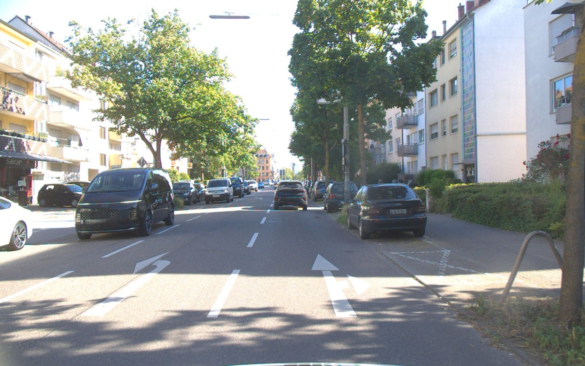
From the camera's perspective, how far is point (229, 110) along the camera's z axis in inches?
1205

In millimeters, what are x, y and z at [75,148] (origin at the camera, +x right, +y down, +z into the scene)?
(-18757, -2515, 41614)

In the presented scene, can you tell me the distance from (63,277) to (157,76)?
24.6 metres

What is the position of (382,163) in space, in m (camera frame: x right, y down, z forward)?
(9.85, -1.78, 56.80)

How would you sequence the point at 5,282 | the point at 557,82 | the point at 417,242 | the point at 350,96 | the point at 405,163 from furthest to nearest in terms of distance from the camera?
the point at 405,163 > the point at 557,82 > the point at 350,96 > the point at 417,242 > the point at 5,282

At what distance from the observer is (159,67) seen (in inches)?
1207

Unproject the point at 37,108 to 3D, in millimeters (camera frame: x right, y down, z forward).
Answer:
(-18575, -4852, 35195)

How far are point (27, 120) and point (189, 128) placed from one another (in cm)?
1411

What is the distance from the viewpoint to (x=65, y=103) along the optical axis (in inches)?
1693

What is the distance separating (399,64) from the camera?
1609 centimetres

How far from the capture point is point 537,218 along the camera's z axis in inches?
498

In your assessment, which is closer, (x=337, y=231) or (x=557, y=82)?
(x=337, y=231)

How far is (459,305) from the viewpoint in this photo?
616 cm

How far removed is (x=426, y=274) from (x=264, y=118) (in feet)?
150

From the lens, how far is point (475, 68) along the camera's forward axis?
110 ft

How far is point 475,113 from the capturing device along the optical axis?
3354 centimetres

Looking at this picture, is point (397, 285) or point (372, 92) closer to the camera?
point (397, 285)

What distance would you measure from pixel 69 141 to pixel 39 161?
708 cm

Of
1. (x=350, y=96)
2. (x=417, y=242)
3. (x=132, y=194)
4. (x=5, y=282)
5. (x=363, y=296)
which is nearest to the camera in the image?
(x=363, y=296)

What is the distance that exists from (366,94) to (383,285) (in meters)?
9.29

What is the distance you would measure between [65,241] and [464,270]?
1069cm

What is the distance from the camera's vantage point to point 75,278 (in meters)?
7.88

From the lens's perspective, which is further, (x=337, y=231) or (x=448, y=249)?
(x=337, y=231)
